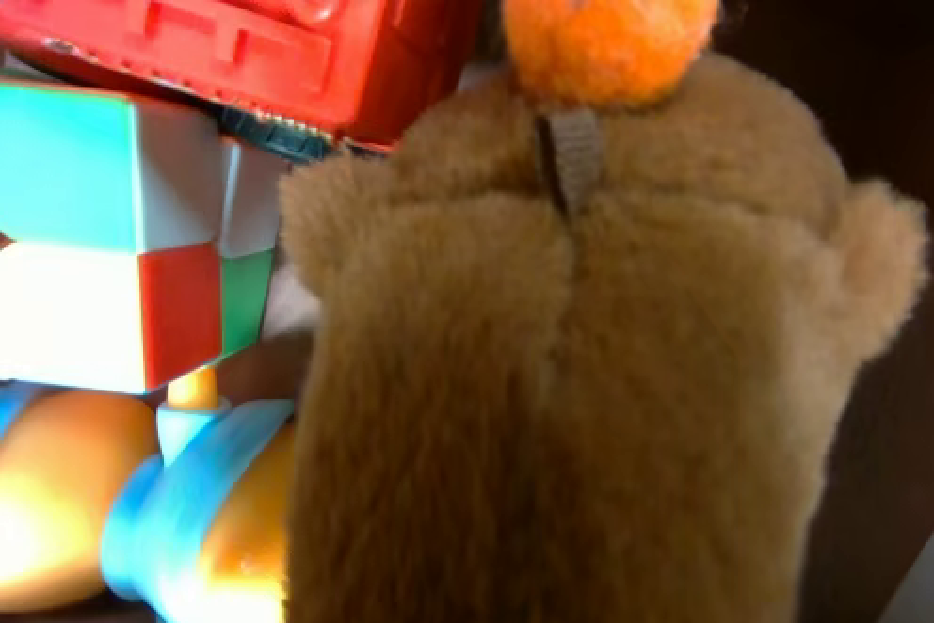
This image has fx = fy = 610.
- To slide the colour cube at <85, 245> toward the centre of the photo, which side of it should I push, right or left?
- Left.
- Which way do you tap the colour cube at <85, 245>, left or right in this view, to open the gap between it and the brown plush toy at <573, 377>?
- Left.
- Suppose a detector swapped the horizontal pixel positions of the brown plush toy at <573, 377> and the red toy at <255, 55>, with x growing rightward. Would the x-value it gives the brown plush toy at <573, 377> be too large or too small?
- Too small.
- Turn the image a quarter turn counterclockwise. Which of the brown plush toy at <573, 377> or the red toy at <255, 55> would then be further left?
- The red toy.
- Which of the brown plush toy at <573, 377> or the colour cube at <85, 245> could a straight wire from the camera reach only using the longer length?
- The colour cube.
